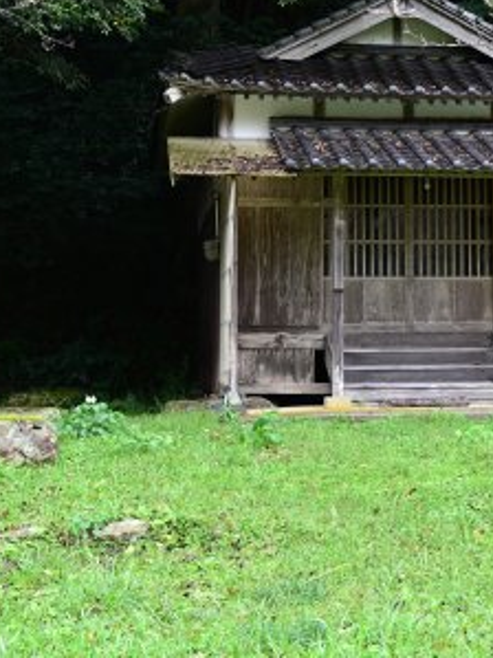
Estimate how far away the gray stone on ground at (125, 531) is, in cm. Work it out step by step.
Edges: (94, 534), (149, 526)
Physical span ≈ 32.1 cm
Span in the image = √((149 - 94)² + (534 - 526)²) = 56 px
Focal length ≈ 1220 px
Depth = focal length · physical span / span in the image = 1220 · 32.1 / 56 = 699.3 cm
